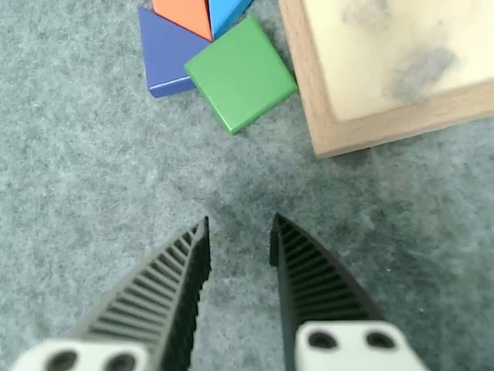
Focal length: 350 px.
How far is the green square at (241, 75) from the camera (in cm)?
14.2
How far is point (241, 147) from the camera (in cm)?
15.0
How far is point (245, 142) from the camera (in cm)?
15.0
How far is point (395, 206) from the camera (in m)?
0.133
